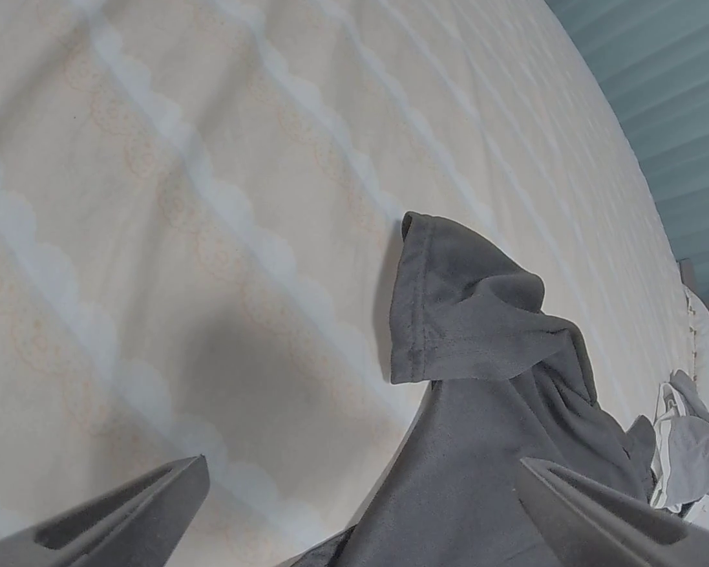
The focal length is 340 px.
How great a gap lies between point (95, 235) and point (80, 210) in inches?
0.48

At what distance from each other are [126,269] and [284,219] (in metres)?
0.070

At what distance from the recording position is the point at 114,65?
11.7 cm

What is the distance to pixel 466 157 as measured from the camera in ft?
0.803

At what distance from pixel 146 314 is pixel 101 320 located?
0.054ft

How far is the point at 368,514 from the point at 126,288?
14.3 cm

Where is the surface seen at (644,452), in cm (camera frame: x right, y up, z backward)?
(40.5, -23.1, -34.0)

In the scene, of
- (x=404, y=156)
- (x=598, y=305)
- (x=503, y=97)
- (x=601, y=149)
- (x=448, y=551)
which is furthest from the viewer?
(x=601, y=149)

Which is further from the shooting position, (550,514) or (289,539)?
(289,539)

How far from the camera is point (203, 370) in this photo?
4.69 inches

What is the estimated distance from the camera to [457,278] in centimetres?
17.3

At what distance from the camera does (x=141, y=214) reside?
11.7 cm

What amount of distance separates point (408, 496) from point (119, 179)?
0.191 meters

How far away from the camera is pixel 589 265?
350 millimetres

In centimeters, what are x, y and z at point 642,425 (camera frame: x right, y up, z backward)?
(43.0, -20.5, -37.6)

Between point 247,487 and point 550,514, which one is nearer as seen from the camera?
point 550,514

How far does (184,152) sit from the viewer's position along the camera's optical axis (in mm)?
131

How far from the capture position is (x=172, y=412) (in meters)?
0.109

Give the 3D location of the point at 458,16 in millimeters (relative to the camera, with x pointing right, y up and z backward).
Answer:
(118, 308, -318)

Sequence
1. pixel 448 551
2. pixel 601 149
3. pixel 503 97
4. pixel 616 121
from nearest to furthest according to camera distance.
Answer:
pixel 448 551, pixel 503 97, pixel 601 149, pixel 616 121

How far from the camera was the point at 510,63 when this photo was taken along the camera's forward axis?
363 millimetres

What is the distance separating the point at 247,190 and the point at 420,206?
0.348ft

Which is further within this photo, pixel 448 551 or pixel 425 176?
pixel 425 176
